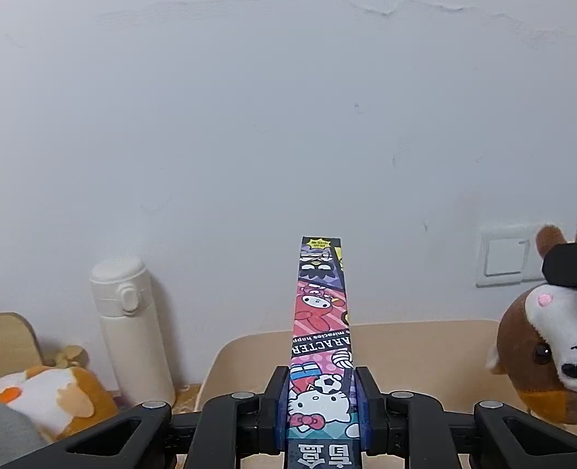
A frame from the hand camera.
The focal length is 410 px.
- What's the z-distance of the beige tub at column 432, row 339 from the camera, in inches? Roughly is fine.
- Around 15 inches
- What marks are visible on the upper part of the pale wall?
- Thin, irregular crack-like lines run across the wall near the top right.
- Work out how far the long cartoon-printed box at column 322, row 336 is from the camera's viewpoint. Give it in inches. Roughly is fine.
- Around 5 inches
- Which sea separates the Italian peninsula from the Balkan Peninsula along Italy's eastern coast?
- The Adriatic Sea separates the Italian peninsula from the Balkan Peninsula.
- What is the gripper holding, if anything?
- A long, narrow cartoon-printed item
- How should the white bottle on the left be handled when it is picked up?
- It should be grasped firmly around its cylindrical body and kept upright in case it contains liquid.
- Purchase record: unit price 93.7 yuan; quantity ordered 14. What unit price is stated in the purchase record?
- 93.7 yuan
